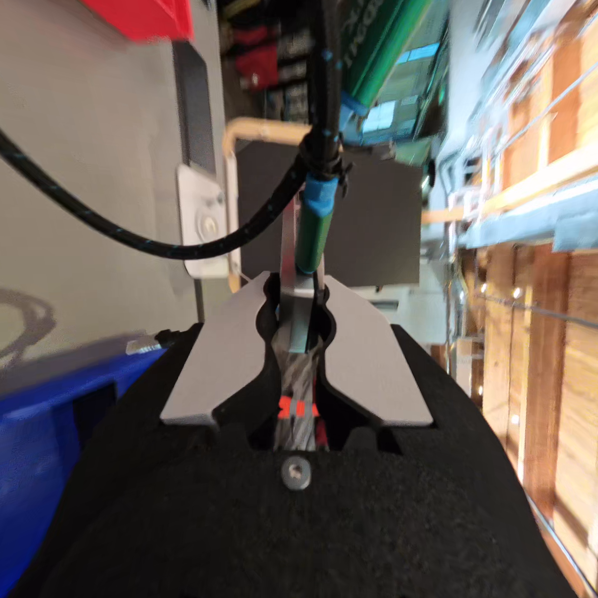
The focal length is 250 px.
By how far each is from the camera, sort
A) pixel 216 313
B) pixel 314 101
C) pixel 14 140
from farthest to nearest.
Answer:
pixel 14 140
pixel 216 313
pixel 314 101

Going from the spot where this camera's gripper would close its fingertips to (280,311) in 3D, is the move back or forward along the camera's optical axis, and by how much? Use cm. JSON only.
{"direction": "back", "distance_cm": 4.1}

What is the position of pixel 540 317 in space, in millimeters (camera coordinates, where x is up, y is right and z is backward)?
(-252, 3226, -3351)

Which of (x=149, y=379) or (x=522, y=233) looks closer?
(x=149, y=379)

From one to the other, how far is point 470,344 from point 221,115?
577.4 cm

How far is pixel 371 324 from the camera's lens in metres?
0.093

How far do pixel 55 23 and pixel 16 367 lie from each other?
41.0 centimetres

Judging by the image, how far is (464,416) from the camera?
64 mm

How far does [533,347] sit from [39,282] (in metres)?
4.726

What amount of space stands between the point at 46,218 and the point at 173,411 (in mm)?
372

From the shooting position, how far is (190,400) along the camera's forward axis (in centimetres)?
6.6

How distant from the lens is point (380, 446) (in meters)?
0.064

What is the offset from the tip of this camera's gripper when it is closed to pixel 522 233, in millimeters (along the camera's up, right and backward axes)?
(682, 2373, -2521)

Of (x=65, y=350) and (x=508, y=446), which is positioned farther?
(x=508, y=446)

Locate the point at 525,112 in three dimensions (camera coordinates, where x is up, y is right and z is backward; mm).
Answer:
(2950, 3586, -3970)

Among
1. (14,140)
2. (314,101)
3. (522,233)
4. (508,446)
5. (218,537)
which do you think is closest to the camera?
(218,537)

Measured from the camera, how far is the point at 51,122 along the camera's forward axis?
299 millimetres

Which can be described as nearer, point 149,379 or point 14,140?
point 149,379

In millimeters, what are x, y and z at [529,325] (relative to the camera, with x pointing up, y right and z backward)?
(-353, 3133, -3404)

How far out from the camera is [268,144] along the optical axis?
461 mm

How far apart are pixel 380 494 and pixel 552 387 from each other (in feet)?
16.103

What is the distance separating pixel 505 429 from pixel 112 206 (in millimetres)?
6493

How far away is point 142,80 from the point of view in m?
0.422

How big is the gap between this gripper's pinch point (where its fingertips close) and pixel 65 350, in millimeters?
344

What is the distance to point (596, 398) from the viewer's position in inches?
112.05

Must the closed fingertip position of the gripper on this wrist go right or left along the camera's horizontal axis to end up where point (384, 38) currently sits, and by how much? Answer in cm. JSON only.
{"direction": "right", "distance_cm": 2.0}

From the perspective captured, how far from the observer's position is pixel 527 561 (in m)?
0.042
